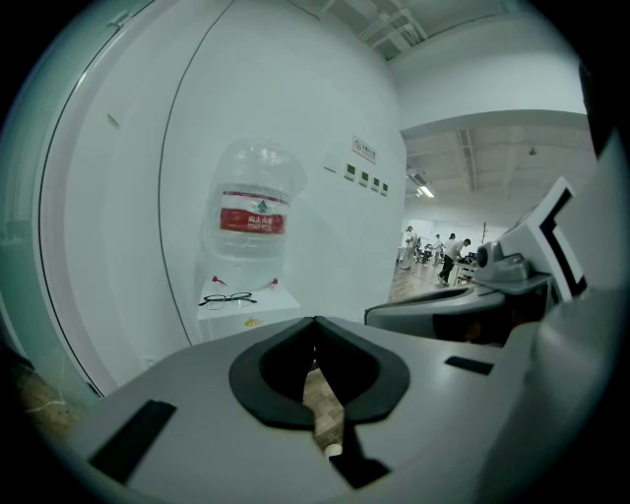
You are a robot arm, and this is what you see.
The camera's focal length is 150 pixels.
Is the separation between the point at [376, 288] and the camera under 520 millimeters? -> nope
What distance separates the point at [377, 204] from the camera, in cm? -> It's roughly 101.0 centimeters from the lens.
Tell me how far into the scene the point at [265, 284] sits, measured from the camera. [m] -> It's roughly 0.447 meters from the lens.
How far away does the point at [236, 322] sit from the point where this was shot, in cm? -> Maybe 32.6 centimeters.
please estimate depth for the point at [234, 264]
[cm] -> About 34.9 centimeters from the camera.
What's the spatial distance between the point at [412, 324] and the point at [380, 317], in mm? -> approx 24 millimeters
